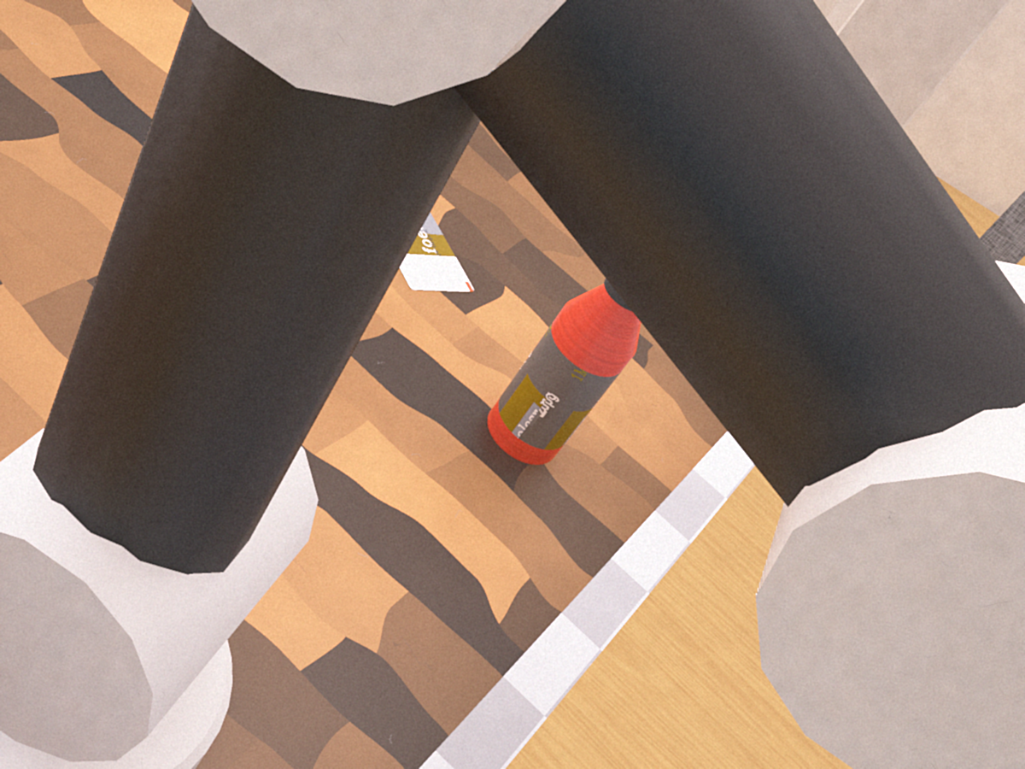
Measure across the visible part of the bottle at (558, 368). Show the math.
Actual size ≈ 4.9 cm
Edge pixels: (534, 349), (599, 399)
Size in pixels = √((599 − 534)² + (399 − 349)²) = 82 px
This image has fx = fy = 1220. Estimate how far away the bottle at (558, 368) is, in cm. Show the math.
Depth = focal length × actual size / size in pixels = 1220 × 4.9 / 82 = 72.9 cm
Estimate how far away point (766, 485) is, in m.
2.322
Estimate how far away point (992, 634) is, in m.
0.282
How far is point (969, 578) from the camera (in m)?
0.277
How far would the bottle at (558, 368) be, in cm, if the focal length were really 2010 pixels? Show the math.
Depth = focal length × actual size / size in pixels = 2010 × 4.9 / 82 = 120.1 cm
